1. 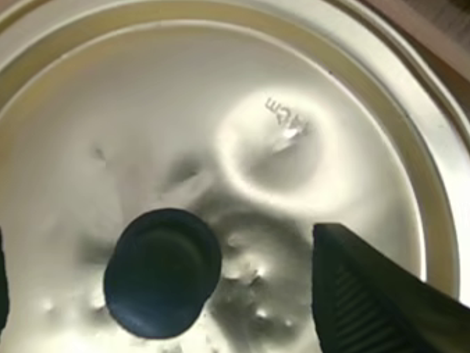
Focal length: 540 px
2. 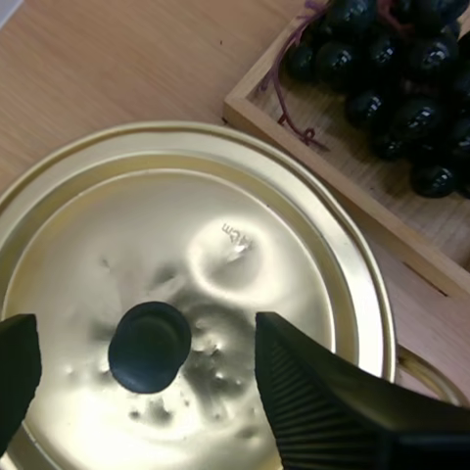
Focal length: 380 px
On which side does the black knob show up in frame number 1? left
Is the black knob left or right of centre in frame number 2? left
